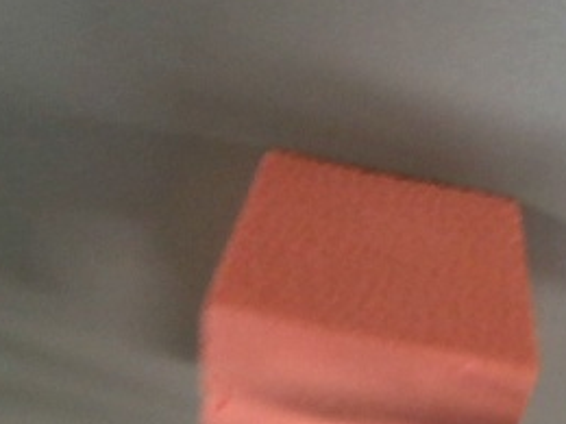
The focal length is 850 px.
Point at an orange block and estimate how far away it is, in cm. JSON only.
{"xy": [366, 368], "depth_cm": 14.7}
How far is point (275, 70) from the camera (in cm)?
18.6
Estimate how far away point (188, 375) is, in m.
0.229
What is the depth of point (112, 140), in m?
0.197
